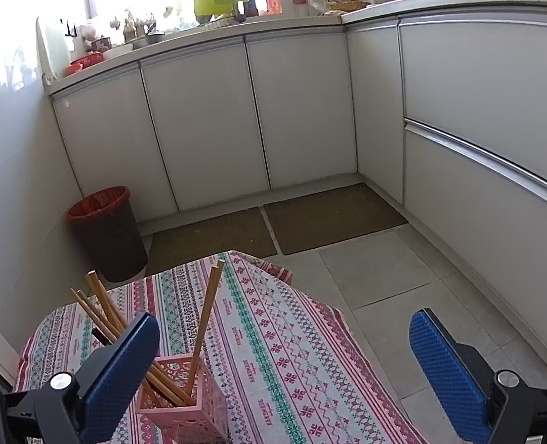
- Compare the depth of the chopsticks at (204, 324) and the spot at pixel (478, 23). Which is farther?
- the spot at pixel (478, 23)
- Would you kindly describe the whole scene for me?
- This looks like a kitchen, with a patterned cloth in the foreground and a pink container holding several long wooden sticks on it. Behind it are pale cabinets, a tiled floor with brown mats, a dark bin and a counter with assorted items on top. Two blue gripper pads are visible near the bottom of the view.
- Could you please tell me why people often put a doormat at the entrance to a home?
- A doormat lets people wipe dirt and moisture off their shoes before coming inside.
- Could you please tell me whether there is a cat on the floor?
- No, there isn't.
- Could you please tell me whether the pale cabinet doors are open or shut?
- They are shut.
